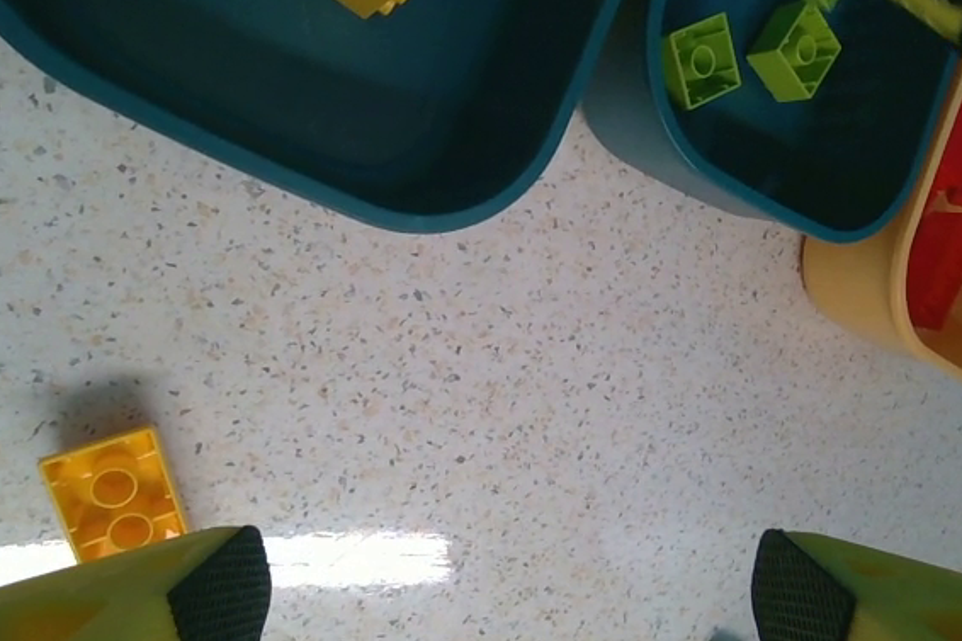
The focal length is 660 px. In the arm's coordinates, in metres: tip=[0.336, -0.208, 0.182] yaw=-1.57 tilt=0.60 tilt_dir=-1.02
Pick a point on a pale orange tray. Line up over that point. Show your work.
Pale orange tray: at (859, 296)
Where the gripper would land: (274, 345)
Error right in the picture ~ 0.273 m
Error up in the picture ~ 0.005 m
Picture right, in the arm's axes = (cos(yaw), sin(yaw)) = (cos(-1.57), sin(-1.57)) = (0.001, -1.000)
Picture up, in the arm's axes = (-sin(yaw), cos(yaw)) = (1.000, 0.001)
Move = error right * picture right + error up * picture up = 0.273 * (0.001, -1.000) + 0.005 * (1.000, 0.001) = (0.005, -0.273) m
Target = tip + move = (0.336, -0.208) + (0.005, -0.273) = (0.341, -0.481) m
Distance to move = sqrt(0.005**2 + (-0.273)**2) = 0.273 m
Lined up to begin with (within 0.02 m)? 0.273 >= 0.02, so no
